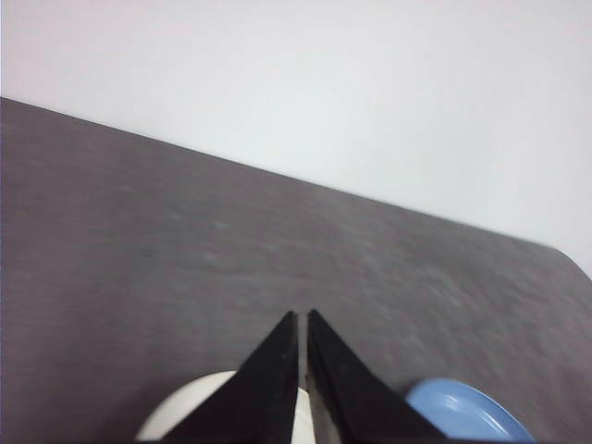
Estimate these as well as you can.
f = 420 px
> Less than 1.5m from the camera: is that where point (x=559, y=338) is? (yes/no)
yes
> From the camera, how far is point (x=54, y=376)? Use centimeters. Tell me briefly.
Point (x=54, y=376) is at a depth of 35.0cm.
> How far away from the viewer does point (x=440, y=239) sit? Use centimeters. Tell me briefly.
Point (x=440, y=239) is at a depth of 87.8cm.
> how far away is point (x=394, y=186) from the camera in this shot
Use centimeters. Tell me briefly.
Point (x=394, y=186) has a depth from the camera of 87.3cm.
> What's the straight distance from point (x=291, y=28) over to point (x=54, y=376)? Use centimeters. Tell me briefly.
Measured in 3D, the distance from point (x=291, y=28) to point (x=54, y=376) is 55.6cm.
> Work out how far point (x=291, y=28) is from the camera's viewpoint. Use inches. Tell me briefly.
Seen from the camera, point (x=291, y=28) lies at a depth of 25.6in.
